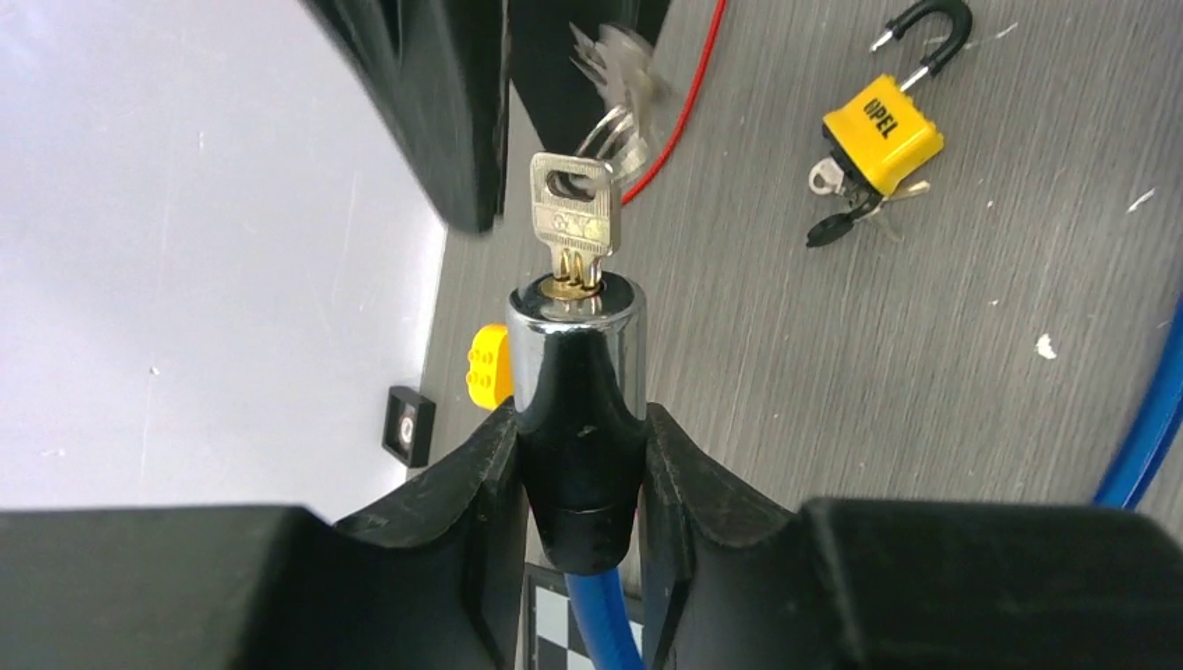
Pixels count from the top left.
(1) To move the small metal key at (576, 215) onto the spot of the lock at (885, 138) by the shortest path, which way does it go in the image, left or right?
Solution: Right
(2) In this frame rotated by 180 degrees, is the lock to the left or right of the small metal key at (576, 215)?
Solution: Left
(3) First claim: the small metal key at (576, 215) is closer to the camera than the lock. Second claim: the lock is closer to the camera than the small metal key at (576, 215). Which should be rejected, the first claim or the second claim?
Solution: The second claim
